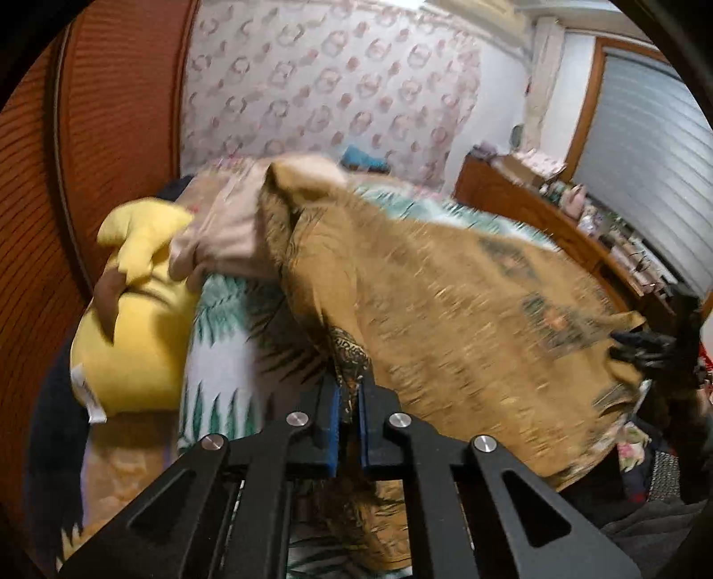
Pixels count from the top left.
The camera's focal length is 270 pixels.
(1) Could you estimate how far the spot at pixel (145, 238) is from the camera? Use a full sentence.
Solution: Measured from the camera, the spot at pixel (145, 238) is 30.0 centimeters away.
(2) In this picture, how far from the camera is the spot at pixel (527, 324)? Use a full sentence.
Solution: Looking through the camera, the spot at pixel (527, 324) is about 24.2 centimeters away.
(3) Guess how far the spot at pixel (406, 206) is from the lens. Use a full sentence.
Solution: From the look of it, the spot at pixel (406, 206) is 39.6 centimeters from the camera.
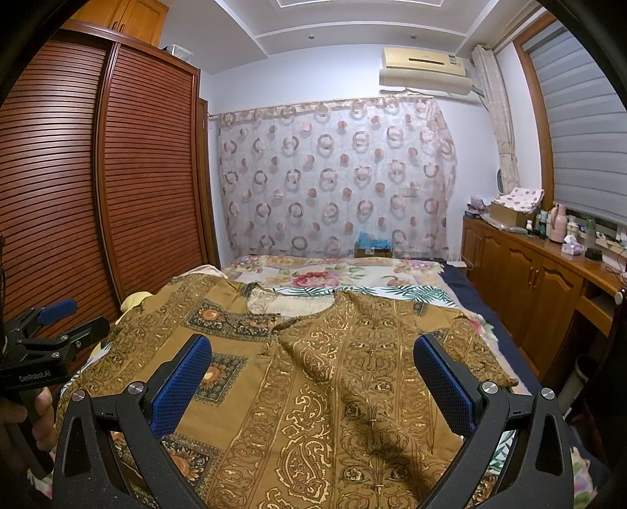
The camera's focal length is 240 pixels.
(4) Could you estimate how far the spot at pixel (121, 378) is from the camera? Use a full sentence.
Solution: Measured from the camera, the spot at pixel (121, 378) is 25.8 centimeters away.
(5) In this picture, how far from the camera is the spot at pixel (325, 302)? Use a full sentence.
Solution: Looking through the camera, the spot at pixel (325, 302) is about 47.6 centimeters away.
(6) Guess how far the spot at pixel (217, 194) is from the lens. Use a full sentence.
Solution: From the look of it, the spot at pixel (217, 194) is 222.4 centimeters from the camera.
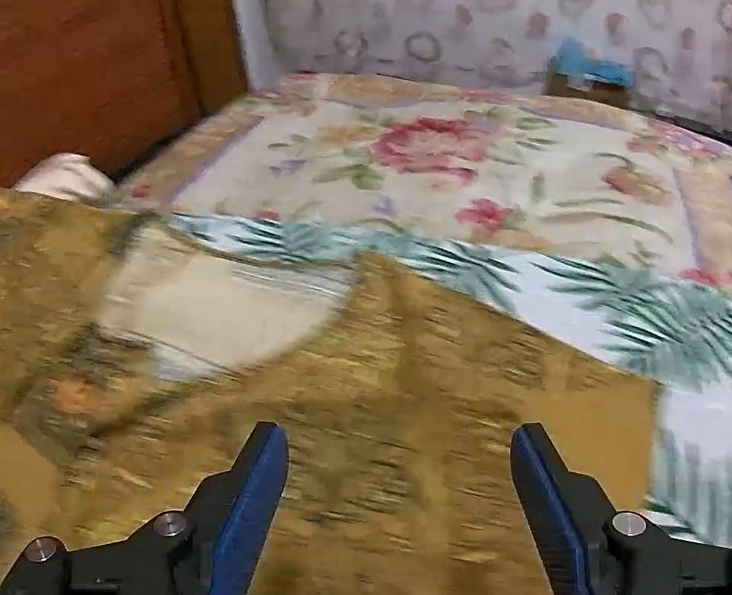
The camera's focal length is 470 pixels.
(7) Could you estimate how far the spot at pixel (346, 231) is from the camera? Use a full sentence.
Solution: Measured from the camera, the spot at pixel (346, 231) is 32.5 centimeters away.
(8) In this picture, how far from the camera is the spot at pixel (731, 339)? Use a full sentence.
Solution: Looking through the camera, the spot at pixel (731, 339) is about 21.5 centimeters away.
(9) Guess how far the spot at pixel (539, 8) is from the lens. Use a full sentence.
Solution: From the look of it, the spot at pixel (539, 8) is 144.6 centimeters from the camera.
